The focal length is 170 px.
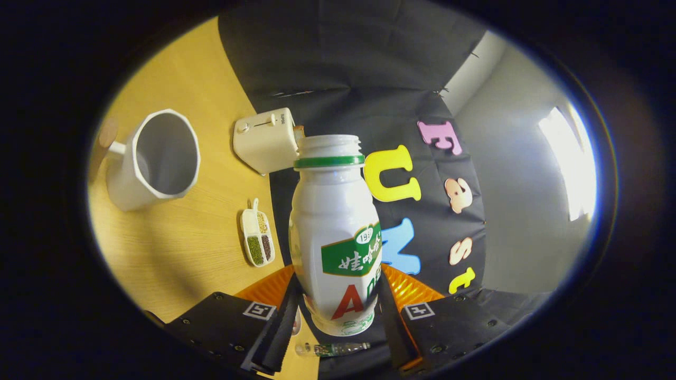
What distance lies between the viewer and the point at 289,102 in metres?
0.89

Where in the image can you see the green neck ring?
[329, 162]

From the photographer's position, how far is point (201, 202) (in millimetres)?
264

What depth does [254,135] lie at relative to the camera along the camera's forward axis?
43.8 cm

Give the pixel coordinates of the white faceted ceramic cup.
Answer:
(153, 161)

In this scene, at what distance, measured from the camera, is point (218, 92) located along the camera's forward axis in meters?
0.33

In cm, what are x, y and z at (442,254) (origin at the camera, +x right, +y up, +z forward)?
(59.9, -39.7, 85.5)

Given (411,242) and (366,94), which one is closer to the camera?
(411,242)

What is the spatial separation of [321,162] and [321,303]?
0.320ft

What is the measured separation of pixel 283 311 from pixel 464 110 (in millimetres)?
2791

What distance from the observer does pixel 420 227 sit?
87.2 centimetres

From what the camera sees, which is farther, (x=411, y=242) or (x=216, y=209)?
(x=411, y=242)

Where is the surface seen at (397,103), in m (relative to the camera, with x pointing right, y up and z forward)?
(0.395, 0.773, 1.031)

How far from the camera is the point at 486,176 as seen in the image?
1.53 m

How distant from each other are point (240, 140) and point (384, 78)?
105.8cm

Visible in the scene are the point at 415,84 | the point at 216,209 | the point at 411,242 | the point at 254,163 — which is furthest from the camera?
the point at 415,84

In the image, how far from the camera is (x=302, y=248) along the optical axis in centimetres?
8.6

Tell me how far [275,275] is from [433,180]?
3.539ft

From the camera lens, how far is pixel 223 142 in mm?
395
